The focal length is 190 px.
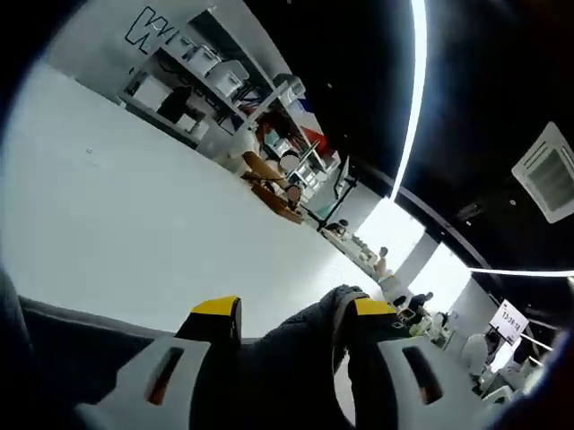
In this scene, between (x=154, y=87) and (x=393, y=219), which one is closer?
(x=154, y=87)

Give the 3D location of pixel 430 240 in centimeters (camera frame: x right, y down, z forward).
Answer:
(430.2, 77.3, 459.8)

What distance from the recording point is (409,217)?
491.8 cm

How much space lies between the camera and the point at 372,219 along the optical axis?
512.5 centimetres

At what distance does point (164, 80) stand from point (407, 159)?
12.233 ft

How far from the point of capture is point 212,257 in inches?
9.59

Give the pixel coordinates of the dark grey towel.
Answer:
(287,367)

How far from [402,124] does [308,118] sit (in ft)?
6.655

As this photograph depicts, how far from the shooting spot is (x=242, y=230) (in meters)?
0.428

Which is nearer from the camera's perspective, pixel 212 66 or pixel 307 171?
pixel 212 66

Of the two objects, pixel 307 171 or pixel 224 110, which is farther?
pixel 307 171

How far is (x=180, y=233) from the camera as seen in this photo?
0.232 m

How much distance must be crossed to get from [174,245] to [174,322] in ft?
0.368

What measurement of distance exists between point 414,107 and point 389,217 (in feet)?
13.186

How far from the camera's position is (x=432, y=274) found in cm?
430.7

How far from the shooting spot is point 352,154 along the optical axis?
447.2cm

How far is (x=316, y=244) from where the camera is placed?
1.023m

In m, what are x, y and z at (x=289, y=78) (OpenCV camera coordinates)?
(-0.012, -1.989, 2.240)
